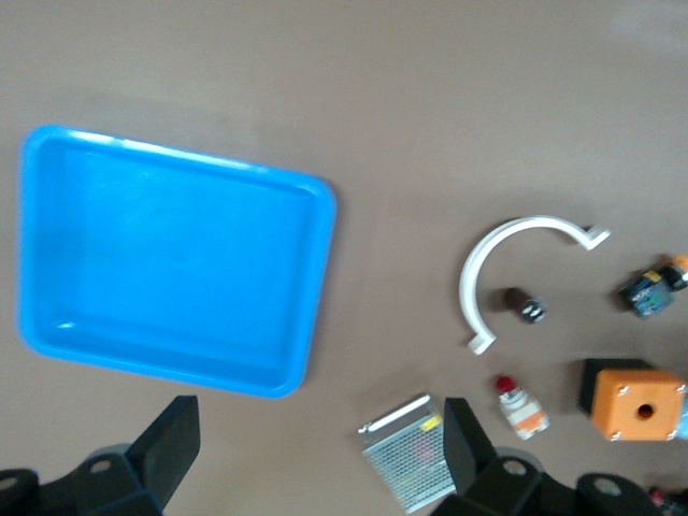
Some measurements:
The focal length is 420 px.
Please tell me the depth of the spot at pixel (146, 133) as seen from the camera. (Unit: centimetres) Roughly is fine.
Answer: 45 cm
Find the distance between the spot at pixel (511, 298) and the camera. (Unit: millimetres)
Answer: 479 mm
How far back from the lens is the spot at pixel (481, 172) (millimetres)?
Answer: 464 mm
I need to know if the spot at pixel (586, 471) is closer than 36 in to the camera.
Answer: yes
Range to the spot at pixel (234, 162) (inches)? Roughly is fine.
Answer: 17 in
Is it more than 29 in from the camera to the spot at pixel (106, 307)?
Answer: no
